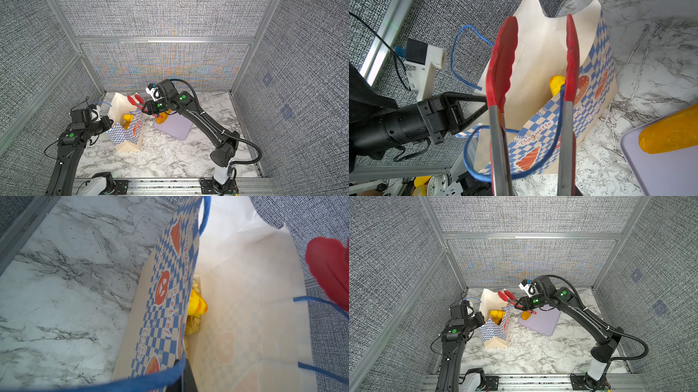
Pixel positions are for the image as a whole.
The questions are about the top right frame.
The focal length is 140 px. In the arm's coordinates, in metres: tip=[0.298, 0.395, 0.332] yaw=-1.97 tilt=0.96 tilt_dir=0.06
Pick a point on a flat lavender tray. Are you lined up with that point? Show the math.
Flat lavender tray: at (691, 187)
Going straight down, the gripper lands at: (533, 192)
Error right in the image ≈ 0.159 m
Error up in the image ≈ -0.017 m (measured in the arm's xy plane; from this camera angle, the point appears above the landing spot)
Image right, in the arm's axes = (cos(yaw), sin(yaw)) = (cos(-1.97), sin(-1.97)) = (-0.389, -0.921)
Image up, in the arm's axes = (-sin(yaw), cos(yaw)) = (0.921, -0.389)
Move = error right × image right + error up × image up = 0.159 × (-0.389, -0.921) + (-0.017) × (0.921, -0.389) = (-0.078, -0.140) m
New position = tip + move = (0.298, 0.395) + (-0.078, -0.140) = (0.220, 0.255) m
Length of the move = √((-0.078)² + (-0.140)²) = 0.160 m
Lined up (within 0.02 m)? 0.160 ≥ 0.02, so no
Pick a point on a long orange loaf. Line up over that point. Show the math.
Long orange loaf: at (685, 128)
Going straight down, the gripper lands at: (533, 192)
Error right in the image ≈ 0.164 m
Error up in the image ≈ 0.077 m
Image right, in the arm's axes = (cos(yaw), sin(yaw)) = (cos(-1.97), sin(-1.97)) = (-0.389, -0.921)
Image up, in the arm's axes = (-sin(yaw), cos(yaw)) = (0.921, -0.389)
Move = error right × image right + error up × image up = 0.164 × (-0.389, -0.921) + 0.077 × (0.921, -0.389) = (0.007, -0.181) m
New position = tip + move = (0.298, 0.395) + (0.007, -0.181) = (0.305, 0.214) m
Length of the move = √(0.007² + (-0.181)²) = 0.181 m
Lined up already (within 0.02 m)? 0.181 ≥ 0.02, so no
